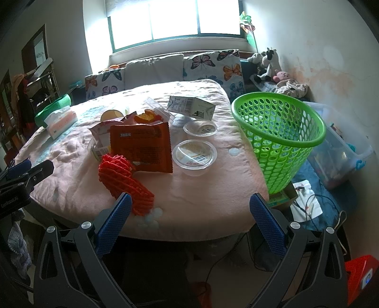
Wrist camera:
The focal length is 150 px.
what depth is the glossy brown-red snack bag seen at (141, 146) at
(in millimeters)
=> 229 mm or so.
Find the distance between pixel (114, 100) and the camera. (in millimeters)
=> Close to 594 mm.
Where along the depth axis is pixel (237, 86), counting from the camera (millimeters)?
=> Pixel (237, 86) sits about 1218 mm away.
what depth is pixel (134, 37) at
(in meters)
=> Approximately 1.588 m.
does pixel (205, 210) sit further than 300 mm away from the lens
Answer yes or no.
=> No.
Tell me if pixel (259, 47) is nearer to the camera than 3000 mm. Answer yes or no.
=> Yes.
